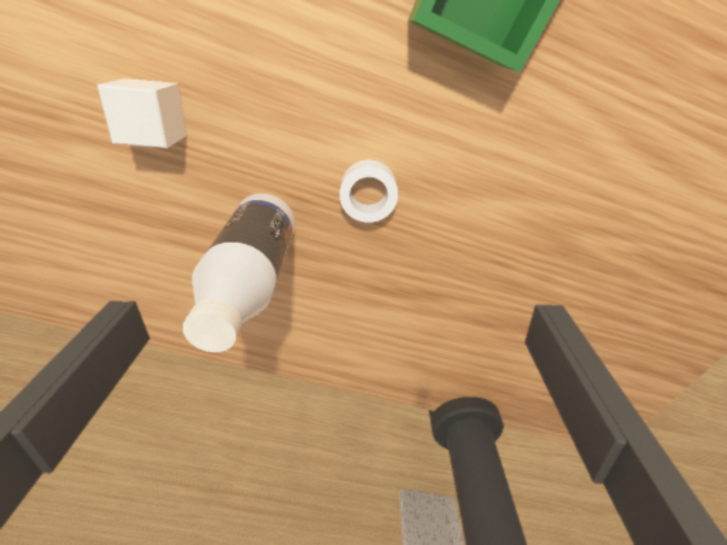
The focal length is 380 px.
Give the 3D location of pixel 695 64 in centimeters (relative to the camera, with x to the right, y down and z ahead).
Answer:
(24.2, -15.2, 28.0)

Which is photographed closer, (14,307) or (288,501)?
(14,307)

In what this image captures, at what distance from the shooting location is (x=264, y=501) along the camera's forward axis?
6.873 ft

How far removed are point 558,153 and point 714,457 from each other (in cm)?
241.3

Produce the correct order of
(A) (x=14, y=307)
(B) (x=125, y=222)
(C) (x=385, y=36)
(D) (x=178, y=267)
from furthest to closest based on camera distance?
(A) (x=14, y=307) → (D) (x=178, y=267) → (B) (x=125, y=222) → (C) (x=385, y=36)

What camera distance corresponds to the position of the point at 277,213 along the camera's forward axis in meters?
0.315

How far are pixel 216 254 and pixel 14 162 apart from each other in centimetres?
22.4

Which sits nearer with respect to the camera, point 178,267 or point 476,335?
point 178,267

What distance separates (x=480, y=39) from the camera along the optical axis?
237 mm

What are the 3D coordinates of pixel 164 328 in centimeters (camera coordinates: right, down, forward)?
(-21.7, 6.1, 41.7)

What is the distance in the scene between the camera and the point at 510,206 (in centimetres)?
34.0

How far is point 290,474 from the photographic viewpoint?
195.1 centimetres

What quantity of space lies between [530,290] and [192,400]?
1.635 meters

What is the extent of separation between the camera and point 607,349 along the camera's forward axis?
434 millimetres

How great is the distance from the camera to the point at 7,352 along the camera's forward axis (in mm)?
1490

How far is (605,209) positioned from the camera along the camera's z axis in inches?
13.46

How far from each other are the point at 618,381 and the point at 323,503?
206.3 cm
